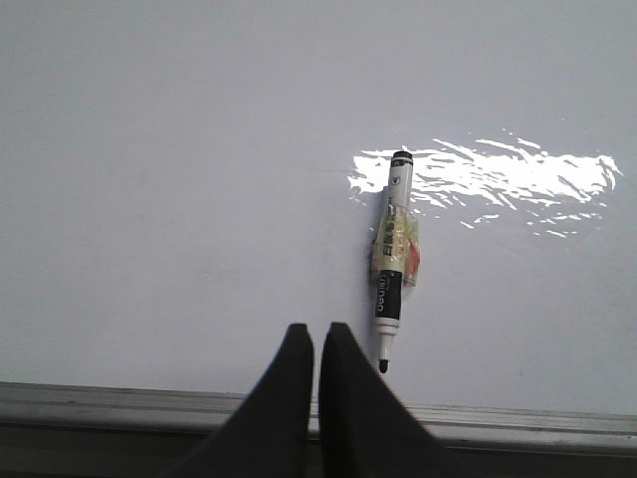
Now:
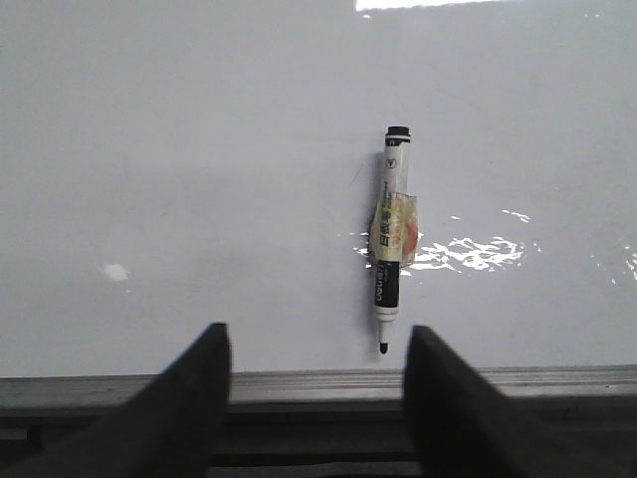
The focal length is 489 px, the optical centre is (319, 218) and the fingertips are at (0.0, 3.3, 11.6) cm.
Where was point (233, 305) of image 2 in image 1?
[226, 315]
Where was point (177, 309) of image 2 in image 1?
[165, 316]
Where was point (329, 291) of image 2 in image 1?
[327, 310]
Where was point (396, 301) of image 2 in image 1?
[398, 314]
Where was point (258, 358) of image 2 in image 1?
[245, 377]
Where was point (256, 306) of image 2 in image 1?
[251, 318]
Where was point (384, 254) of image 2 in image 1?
[386, 264]
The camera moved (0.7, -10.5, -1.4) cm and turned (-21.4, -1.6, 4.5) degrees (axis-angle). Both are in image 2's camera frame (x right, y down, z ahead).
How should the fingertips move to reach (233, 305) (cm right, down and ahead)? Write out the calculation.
Same point in image 1: (226, 315)
Lens distortion: small
Corrected for the turn = (226, 315) rotated by (21.4, 1.6, -4.5) degrees = (241, 137)
Disparity in y = 137 - 305 = -168 px
Pixels from centre = 137 - 218 = -81 px
Depth = (focal length × move down - pixels from centre × move ahead) / disparity = (489 × (-10.5) - (-81) × (-1.4)) / (-168) = (-5134.5 - 113.4) / (-168) = -5247.9 / (-168) = 31.2 cm
Right of the camera = (x - centre x) × depth / focal length = (233 - 319) × 31.2 / 489 = -5.5 cm
Down from the camera = (y - centre y) × depth / focal length = (305 - 218) × 31.2 / 489 = 5.6 cm
Offset = (right, down, depth) - fingertips = (-5.5, 5.6, 31.2) - (0.0, 3.3, 11.6) = (-5.5, 2.3, 19.6) cm
Between the fingers? no
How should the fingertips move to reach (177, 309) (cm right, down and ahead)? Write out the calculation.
Same point in image 1: (165, 316)
Lens distortion: small
Corrected for the turn = (165, 316) rotated by (21.4, 1.6, -4.5) degrees = (182, 142)
Disparity in y = 142 - 309 = -167 px
Pixels from centre = 142 - 218 = -76 px
Depth = (focal length × move down - pixels from centre × move ahead) / disparity = (489 × (-10.5) - (-76) × (-1.4)) / (-167) = (-5134.5 - 106.4) / (-167) = -5240.9 / (-167) = 31.4 cm
Right of the camera ≈ -9.0 cm
Down from the camera ≈ 5.7 cm
Offset = (right, down, depth) - fingertips = (-9.0, 5.7, 31.4) - (0.0, 3.3, 11.6) = (-9.0, 2.4, 19.8) cm
Between the fingers? no
